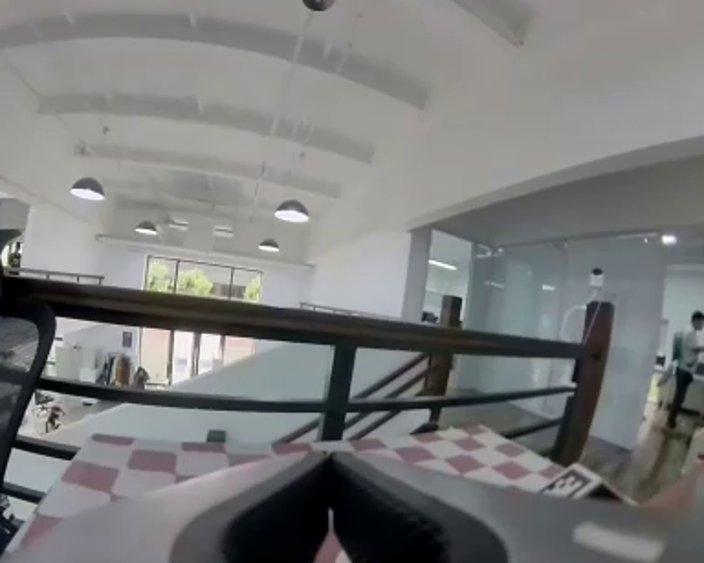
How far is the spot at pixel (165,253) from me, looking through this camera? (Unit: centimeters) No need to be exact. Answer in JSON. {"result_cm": 507}
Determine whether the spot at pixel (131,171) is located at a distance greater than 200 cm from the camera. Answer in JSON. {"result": true}
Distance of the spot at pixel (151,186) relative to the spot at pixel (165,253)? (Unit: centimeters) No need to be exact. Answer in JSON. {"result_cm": 150}
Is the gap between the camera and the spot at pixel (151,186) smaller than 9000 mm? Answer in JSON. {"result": true}
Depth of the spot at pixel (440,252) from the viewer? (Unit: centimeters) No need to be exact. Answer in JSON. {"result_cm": 462}
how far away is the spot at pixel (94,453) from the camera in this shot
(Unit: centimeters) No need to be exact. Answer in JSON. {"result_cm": 30}
